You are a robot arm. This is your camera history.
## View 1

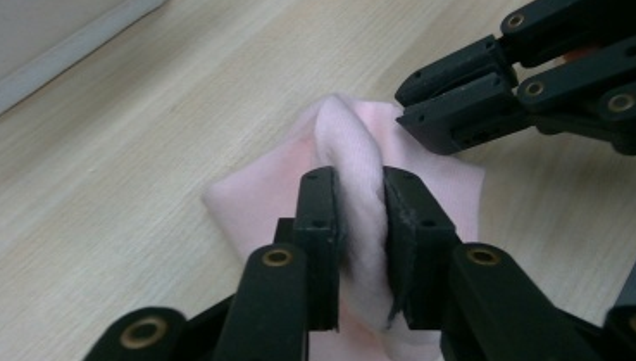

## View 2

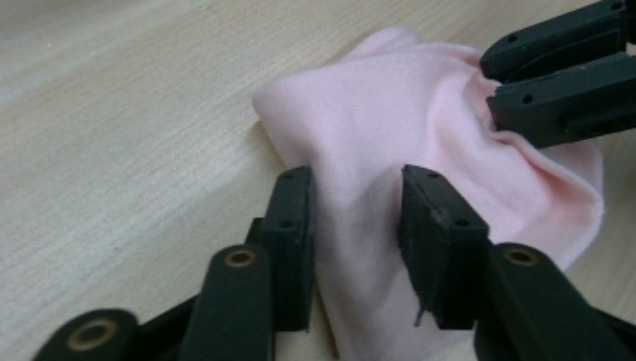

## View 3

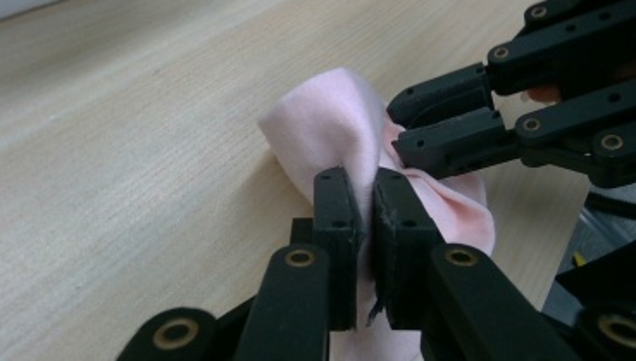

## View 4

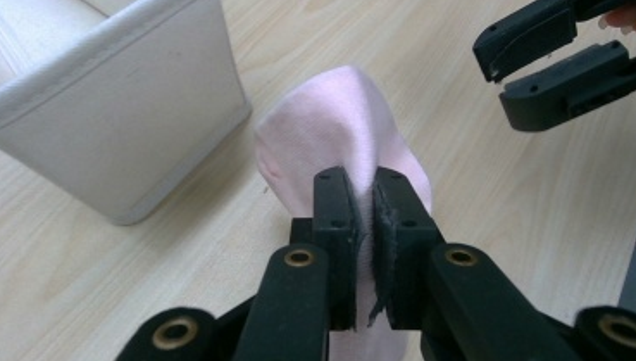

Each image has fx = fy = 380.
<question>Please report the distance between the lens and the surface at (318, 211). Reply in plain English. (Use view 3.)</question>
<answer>I'd say 83 mm.</answer>
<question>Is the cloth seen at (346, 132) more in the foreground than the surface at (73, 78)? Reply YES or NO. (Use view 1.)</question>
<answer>YES</answer>
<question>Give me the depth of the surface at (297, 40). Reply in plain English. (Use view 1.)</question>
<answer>About 171 mm.</answer>
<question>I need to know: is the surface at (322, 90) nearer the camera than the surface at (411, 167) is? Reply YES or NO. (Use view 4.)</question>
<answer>YES</answer>
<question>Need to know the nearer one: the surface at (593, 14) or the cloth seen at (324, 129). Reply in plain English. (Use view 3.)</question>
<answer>That would be the cloth seen at (324, 129).</answer>
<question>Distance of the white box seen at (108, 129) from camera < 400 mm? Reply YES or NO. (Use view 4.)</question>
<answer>YES</answer>
